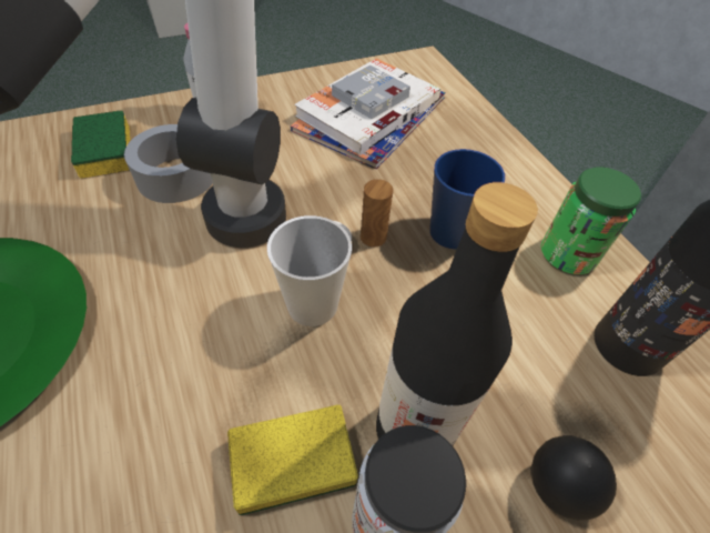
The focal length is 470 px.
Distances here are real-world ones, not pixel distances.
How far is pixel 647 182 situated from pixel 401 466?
2098mm

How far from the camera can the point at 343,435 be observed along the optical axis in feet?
1.398

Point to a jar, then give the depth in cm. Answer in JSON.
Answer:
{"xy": [409, 484], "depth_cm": 28.5}

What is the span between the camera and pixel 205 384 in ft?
1.567

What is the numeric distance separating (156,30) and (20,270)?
7.932 ft

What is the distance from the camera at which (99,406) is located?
459 mm

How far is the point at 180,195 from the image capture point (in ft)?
2.056

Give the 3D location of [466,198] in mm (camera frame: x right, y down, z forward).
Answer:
(122, -75, 519)

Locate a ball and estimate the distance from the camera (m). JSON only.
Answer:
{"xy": [574, 478], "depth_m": 0.377}

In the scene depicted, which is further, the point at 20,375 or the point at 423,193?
the point at 423,193

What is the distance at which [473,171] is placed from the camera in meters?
0.580

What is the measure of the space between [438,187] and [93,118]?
0.517 meters

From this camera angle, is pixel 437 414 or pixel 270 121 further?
pixel 270 121

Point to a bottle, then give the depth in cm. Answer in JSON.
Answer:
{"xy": [458, 322], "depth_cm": 27.0}

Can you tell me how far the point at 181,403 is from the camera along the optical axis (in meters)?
0.464

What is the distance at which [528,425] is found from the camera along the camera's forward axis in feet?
1.527

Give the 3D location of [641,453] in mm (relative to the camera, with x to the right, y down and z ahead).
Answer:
(275, 179, 454)

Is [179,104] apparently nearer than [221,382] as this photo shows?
No

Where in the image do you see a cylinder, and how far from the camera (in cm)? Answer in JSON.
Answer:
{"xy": [376, 212], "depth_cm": 55.2}

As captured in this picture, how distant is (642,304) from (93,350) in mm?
551

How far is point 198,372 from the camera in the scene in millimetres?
485
